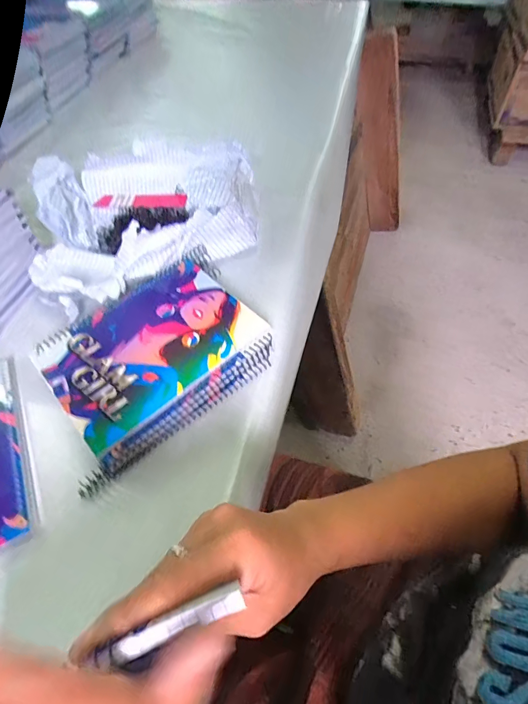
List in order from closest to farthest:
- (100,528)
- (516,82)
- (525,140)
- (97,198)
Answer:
(100,528), (97,198), (516,82), (525,140)

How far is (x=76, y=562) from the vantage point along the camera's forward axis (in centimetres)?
31.4

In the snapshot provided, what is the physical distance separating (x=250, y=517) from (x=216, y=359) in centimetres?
18.6

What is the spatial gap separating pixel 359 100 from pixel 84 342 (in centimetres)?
131.6

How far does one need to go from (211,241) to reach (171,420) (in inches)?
9.42

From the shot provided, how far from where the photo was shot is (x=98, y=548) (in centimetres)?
32.1

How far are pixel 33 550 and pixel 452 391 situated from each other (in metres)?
1.265

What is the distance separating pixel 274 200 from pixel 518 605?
0.502m

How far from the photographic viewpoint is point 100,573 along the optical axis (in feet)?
1.012

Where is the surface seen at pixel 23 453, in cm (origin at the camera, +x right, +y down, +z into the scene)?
(-22.5, 9.5, 36.7)

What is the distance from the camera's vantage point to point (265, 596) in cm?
20.5

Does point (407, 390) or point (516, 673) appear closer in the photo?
point (516, 673)

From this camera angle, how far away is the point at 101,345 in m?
0.394

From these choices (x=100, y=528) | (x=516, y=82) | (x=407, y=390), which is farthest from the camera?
(x=516, y=82)

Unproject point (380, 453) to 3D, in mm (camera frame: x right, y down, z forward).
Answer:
(351, 307, 1186)

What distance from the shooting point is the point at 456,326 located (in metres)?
1.420

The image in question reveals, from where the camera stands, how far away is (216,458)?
358 mm

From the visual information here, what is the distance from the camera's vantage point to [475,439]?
3.850 feet

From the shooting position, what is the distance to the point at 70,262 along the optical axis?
0.490m

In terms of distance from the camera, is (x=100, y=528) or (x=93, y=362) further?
(x=93, y=362)

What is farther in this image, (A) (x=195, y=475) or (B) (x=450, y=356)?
(B) (x=450, y=356)

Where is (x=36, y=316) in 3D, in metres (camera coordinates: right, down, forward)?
(-0.271, -0.042, 0.469)

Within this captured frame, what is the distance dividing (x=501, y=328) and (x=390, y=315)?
1.244 ft
